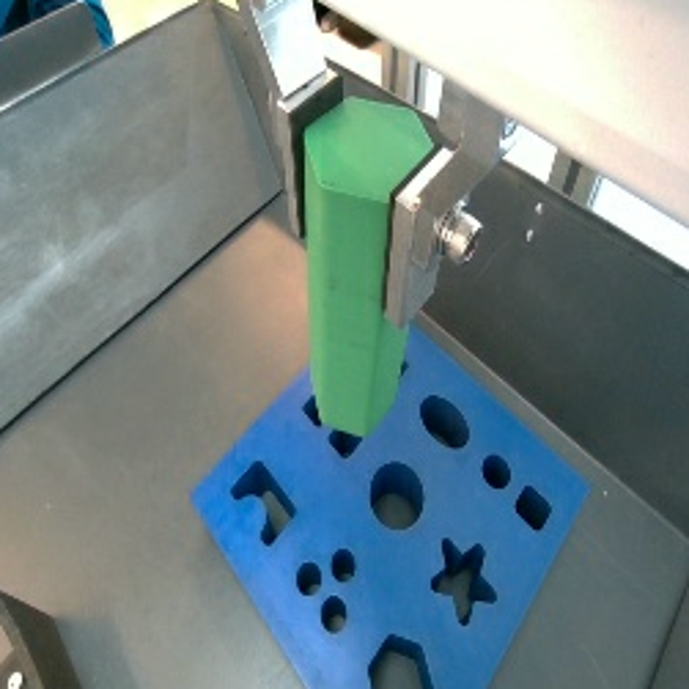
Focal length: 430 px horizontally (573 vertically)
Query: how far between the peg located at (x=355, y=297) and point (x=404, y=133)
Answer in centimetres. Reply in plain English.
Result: Going straight from the peg located at (x=355, y=297) to point (x=404, y=133) covers 4.0 cm.
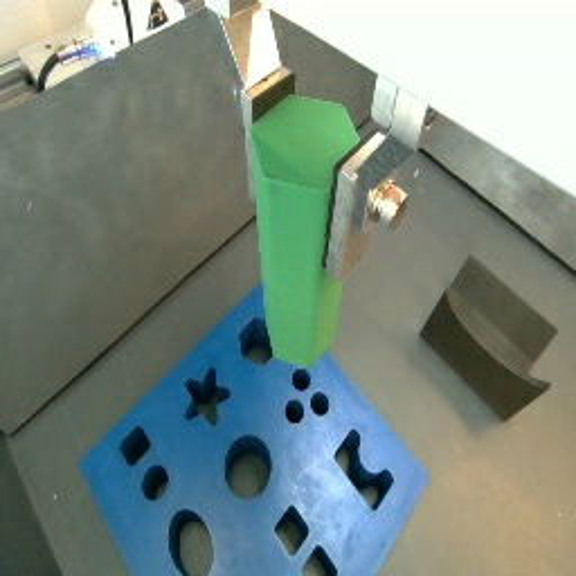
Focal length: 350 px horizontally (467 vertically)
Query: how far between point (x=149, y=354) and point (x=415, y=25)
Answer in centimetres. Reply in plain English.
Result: Going straight from point (x=149, y=354) to point (x=415, y=25) covers 40.1 cm.
